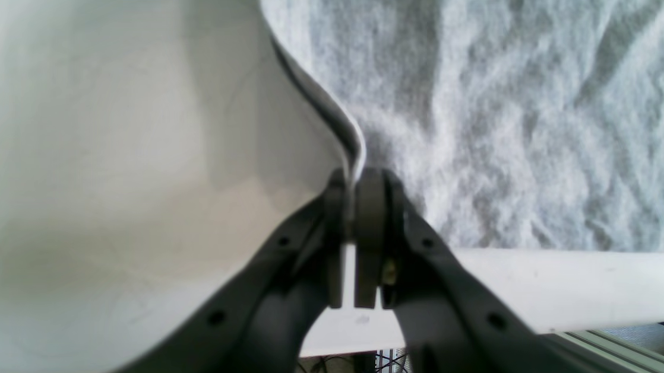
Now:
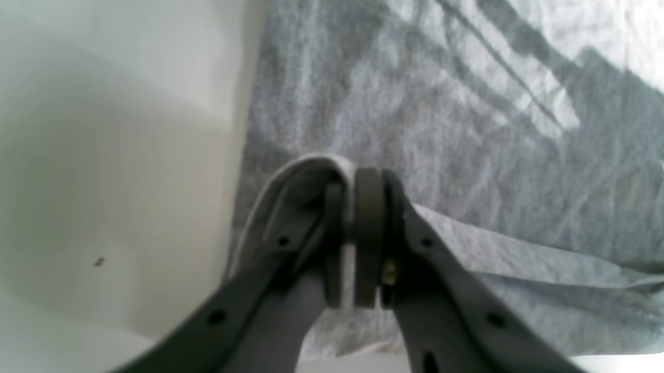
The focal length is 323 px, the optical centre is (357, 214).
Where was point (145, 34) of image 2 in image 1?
out of view
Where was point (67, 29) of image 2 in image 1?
out of view
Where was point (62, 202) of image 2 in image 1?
out of view
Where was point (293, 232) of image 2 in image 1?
on the gripper
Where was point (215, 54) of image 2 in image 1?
out of view
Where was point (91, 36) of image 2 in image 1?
out of view
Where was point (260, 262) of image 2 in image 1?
on the gripper
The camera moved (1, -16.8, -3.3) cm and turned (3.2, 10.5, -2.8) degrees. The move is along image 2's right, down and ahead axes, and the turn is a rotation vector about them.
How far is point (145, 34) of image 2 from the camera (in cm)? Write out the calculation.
Same point in image 1: out of view, so can't triangulate
Depth: about 11.1 cm
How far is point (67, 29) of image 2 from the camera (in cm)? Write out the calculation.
Same point in image 1: out of view, so can't triangulate
Depth: about 10.3 cm
